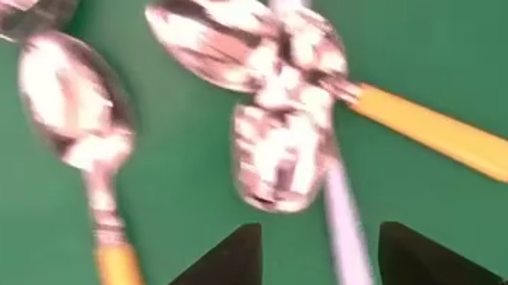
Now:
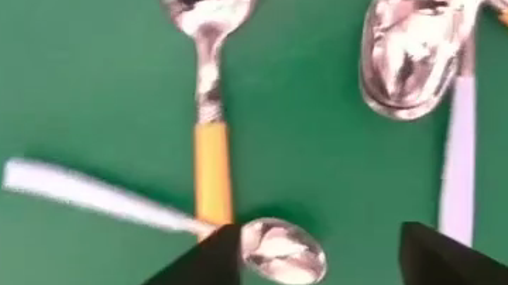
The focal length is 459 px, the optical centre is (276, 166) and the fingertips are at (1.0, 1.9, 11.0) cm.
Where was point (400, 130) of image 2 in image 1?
[289, 223]
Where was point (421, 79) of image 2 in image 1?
[292, 177]
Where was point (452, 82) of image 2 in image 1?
[323, 172]
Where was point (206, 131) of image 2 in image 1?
[110, 251]
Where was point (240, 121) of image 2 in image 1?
[142, 241]
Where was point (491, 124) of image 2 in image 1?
[370, 199]
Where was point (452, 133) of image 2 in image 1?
[334, 215]
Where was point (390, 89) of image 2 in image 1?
[266, 190]
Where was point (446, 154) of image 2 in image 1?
[334, 235]
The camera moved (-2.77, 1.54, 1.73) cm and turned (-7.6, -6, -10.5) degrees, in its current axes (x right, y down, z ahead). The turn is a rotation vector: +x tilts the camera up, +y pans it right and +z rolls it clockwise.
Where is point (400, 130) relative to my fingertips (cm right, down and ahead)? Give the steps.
Match in image 1: (289, 223)
Lens distortion: small
With the camera's turn undone = (289, 223) rotated by (7.6, 6, 10.5) degrees = (332, 168)
Disparity in x = 332 − 400 = -68 px
Pixels from centre = 332 − 276 = 56 px
Depth = (focal length × move right − pixels from centre × move ahead) ÷ disparity = (459 × (-2.77) − 56 × 1.73) ÷ (-68) = (-1271.43 − 96.88) ÷ (-68) = -1368.31 ÷ (-68) = 20.1 cm
Right of the camera = (x − centre x) × depth ÷ focal length = (400 − 276) × 20.1 ÷ 459 = 5.4 cm
Down from the camera = (y − centre y) × depth ÷ focal length = (130 − 166) × 20.1 ÷ 459 = -1.6 cm
From the fingertips = (right, down, depth) − fingertips = (5.4, -1.6, 20.1) − (1.0, 1.9, 11.0) = (4.4, -3.5, 9.1) cm
Would closing now pinch that exact spot? no
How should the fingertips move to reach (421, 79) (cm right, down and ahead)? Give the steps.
Match in image 1: (292, 177)
Lens distortion: small
With the camera's turn undone = (292, 177) rotated by (7.6, 6, 10.5) degrees = (344, 123)
Disparity in x = 344 − 421 = -77 px
Pixels from centre = 344 − 276 = 68 px
Depth = (focal length × move right − pixels from centre × move ahead) ÷ disparity = (459 × (-2.77) − 68 × 1.73) ÷ (-77) = (-1271.43 − 117.64) ÷ (-77) = -1389.07 ÷ (-77) = 18.0 cm
Right of the camera = (x − centre x) × depth ÷ focal length = (421 − 276) × 18.0 ÷ 459 = 5.7 cm
Down from the camera = (y − centre y) × depth ÷ focal length = (79 − 166) × 18.0 ÷ 459 = -3.4 cm
From the fingertips = (right, down, depth) − fingertips = (5.7, -3.4, 18.0) − (1.0, 1.9, 11.0) = (4.7, -5.3, 7.0) cm
Would closing now pinch that exact spot? no
